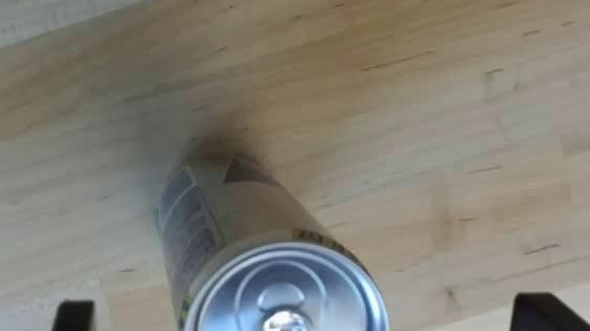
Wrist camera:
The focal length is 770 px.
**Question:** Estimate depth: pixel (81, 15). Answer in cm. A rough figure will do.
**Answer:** ~28 cm

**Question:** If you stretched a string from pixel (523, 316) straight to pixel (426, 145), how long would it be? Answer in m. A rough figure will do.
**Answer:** ~0.16 m

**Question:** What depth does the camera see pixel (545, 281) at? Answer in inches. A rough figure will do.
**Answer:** ~13 in

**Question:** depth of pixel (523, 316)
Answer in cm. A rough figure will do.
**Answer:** ~16 cm

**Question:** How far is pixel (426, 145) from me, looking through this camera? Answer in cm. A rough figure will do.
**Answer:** ~32 cm

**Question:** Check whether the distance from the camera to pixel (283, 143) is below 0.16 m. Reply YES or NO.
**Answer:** NO

